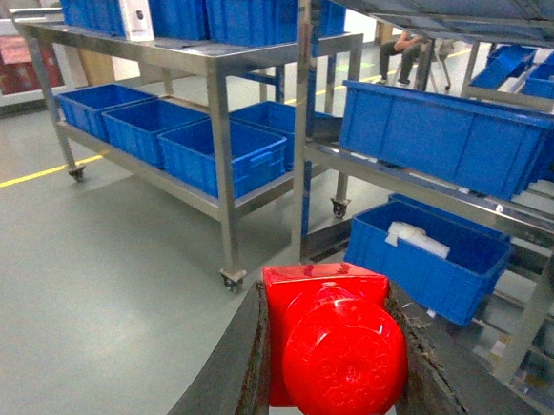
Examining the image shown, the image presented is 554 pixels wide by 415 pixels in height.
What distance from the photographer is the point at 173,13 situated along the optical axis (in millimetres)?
1509

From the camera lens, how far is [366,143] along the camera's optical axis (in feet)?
3.306

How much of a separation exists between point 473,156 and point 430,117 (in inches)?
5.11

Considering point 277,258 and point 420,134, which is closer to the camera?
point 420,134

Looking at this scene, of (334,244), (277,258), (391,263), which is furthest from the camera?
(277,258)

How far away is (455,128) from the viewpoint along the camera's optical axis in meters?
0.842

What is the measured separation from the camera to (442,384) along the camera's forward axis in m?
0.066

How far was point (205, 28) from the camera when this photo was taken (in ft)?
4.933

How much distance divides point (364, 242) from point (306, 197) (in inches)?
9.47

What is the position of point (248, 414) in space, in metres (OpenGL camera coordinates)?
(-0.005, -0.033, -0.060)

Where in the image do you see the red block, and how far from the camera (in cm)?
(335, 343), 7.1 cm

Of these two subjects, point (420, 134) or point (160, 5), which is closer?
point (420, 134)

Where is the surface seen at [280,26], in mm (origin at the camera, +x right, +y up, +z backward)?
(13, 609, -1298)

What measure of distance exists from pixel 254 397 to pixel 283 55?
1321 millimetres

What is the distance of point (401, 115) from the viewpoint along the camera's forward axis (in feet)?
3.019

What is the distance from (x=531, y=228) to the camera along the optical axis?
0.743 metres

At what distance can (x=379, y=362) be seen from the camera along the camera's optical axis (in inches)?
2.87

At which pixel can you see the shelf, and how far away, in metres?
[306, 124], 1.045 metres

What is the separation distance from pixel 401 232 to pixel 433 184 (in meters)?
0.280
